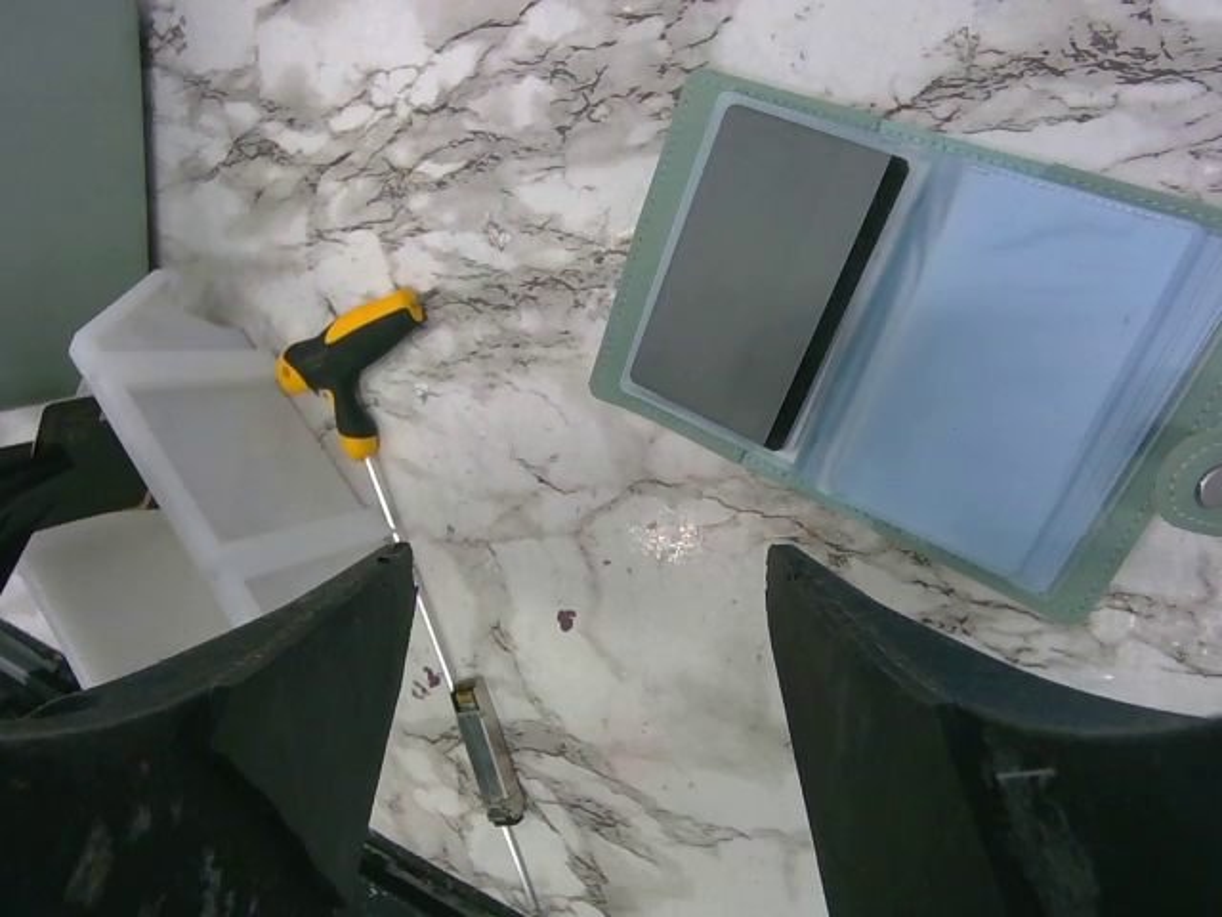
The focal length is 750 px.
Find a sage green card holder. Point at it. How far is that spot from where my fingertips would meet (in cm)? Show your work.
Where the fingertips would meet: pixel (587, 562), depth ~ 14.9 cm
Sage green card holder: pixel (951, 339), depth ~ 20.2 cm
Forward = object depth - fingertip depth = 20.2 - 14.9 = 5.3 cm
Right of the fingertips ~ 9.7 cm
Down from the fingertips ~ -5.3 cm
Total distance = sqrt(forward**2 + right**2 + down**2) = sqrt(5.3**2 + 9.7**2 + (-5.3)**2) = 12.3 cm
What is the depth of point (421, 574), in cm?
31.2
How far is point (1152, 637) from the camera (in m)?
0.191
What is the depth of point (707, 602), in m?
0.251
